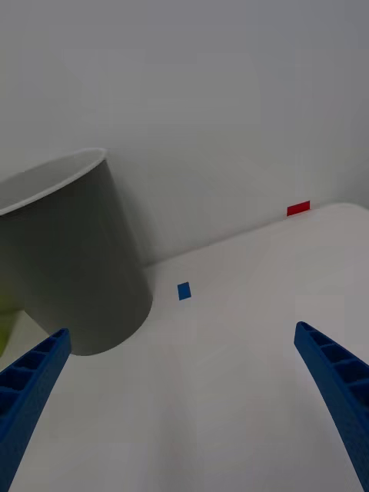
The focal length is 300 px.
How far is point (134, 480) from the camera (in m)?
0.27
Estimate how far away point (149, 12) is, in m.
0.38
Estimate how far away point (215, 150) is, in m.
0.47
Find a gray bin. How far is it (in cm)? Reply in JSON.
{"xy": [68, 262], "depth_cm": 33.0}
